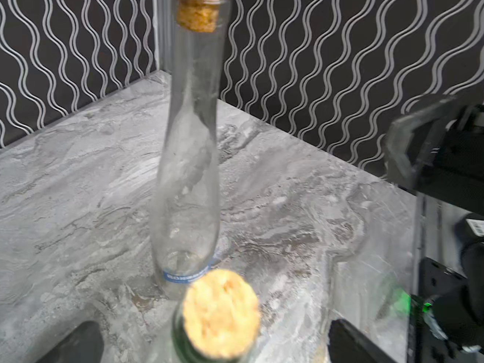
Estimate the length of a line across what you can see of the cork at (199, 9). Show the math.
Real size ~ 2.0 cm
Opposite edges: (177, 9), (219, 9)
Size in the image = 219 - 177 = 42 px
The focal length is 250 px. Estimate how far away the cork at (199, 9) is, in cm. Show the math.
Distance = focal length * real size / size in the image = 250 * 2.0 / 42 = 11.9 cm
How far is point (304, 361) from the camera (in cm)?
31.5
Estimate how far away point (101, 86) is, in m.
0.621
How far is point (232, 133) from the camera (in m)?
0.581
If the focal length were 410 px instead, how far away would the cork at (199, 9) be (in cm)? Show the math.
Distance = focal length * real size / size in the image = 410 * 2.0 / 42 = 19.5 cm
